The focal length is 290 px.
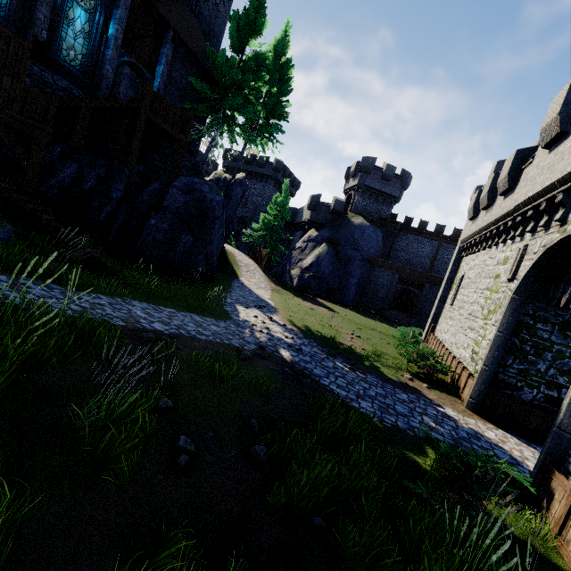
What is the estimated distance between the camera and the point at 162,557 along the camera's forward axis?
2.88 metres

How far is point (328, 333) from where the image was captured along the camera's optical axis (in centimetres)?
1595

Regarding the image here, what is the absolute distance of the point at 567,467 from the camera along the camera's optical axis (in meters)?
5.67

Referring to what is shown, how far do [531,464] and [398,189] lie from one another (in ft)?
109

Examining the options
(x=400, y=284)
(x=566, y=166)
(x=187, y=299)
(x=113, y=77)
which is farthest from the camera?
(x=400, y=284)

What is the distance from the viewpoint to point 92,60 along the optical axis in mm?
13945

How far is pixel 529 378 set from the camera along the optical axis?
33.7 ft

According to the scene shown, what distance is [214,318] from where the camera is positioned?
11711mm

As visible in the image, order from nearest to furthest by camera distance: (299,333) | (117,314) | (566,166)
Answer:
(117,314)
(566,166)
(299,333)

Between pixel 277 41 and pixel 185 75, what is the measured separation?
913 cm

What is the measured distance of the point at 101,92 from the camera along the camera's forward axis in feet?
47.3

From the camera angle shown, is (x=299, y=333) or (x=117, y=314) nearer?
(x=117, y=314)

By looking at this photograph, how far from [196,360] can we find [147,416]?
267cm

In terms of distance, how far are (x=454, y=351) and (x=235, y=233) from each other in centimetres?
4203

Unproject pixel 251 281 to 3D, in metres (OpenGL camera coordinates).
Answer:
(-2.93, 0.34, -24.31)

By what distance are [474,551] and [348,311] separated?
2140 centimetres

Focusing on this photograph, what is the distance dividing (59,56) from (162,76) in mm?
5530

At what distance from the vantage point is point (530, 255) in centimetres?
1057

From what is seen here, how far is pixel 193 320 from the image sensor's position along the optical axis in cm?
984

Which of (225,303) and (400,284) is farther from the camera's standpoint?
(400,284)

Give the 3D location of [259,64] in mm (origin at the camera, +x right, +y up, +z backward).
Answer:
(-1723, 14454, -18688)

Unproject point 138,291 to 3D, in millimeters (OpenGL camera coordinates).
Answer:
(-5711, -226, -11109)

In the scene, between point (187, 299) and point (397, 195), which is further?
point (397, 195)
